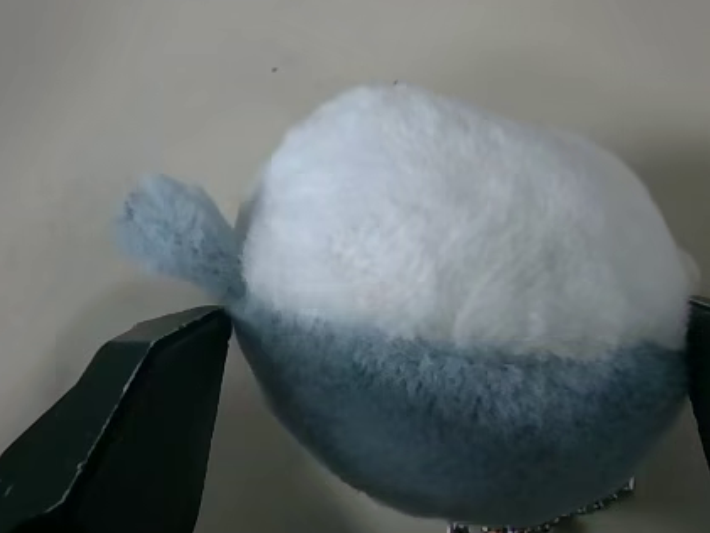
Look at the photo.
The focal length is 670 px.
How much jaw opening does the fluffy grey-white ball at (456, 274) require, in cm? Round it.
Maybe 7 cm.
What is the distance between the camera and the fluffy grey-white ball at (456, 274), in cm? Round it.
The camera is 8 cm from the fluffy grey-white ball at (456, 274).
